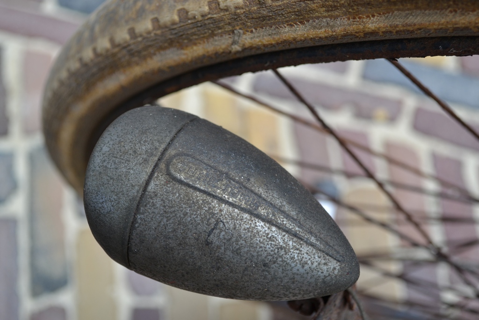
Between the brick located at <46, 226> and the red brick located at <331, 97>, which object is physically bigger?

the red brick

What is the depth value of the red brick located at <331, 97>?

1083 mm

